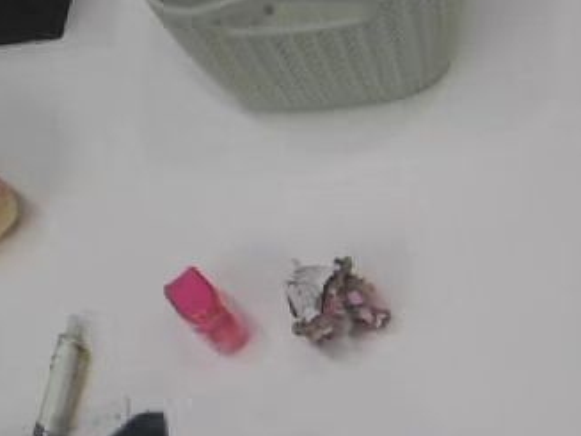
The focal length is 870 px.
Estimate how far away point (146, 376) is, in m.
0.405
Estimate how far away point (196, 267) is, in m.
0.428
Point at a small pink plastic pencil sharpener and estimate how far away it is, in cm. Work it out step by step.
Pixel: (191, 294)
Edge pixels: (176, 280), (243, 346)
Size in pixels = √((243 - 176)² + (346 - 280)²) = 94 px
Real size ≈ 4.3 cm
Distance = focal length · real size / size in pixels = 870 · 4.3 / 94 = 39.8 cm
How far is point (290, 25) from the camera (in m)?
0.385
